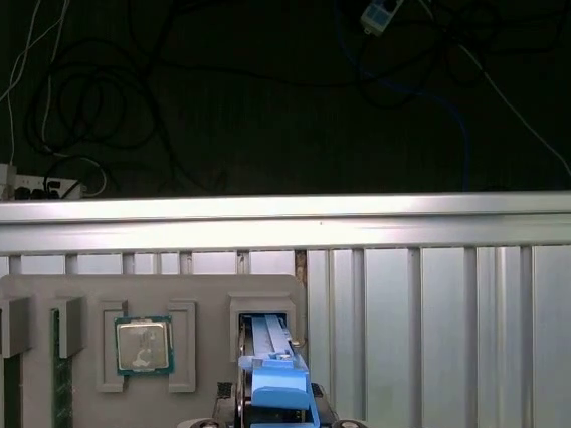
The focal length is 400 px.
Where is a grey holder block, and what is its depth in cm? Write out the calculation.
Pixel: (181, 310)
Edge pixels: (181, 301), (181, 392)
Size in the image = 392 - 301 = 91 px
Actual size: about 5.9 cm
Depth = focal length * actual size / size in the image = 400 * 5.9 / 91 = 25.9 cm
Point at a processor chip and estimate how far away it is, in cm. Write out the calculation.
Pixel: (143, 339)
Edge pixels: (142, 318), (145, 372)
Size in the image = sqrt((145 - 142)^2 + (372 - 318)^2) = 54 px
Actual size: about 3.6 cm
Depth = focal length * actual size / size in the image = 400 * 3.6 / 54 = 26.7 cm
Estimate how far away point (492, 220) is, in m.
0.279
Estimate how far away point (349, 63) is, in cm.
110.0
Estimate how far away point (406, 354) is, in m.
0.280
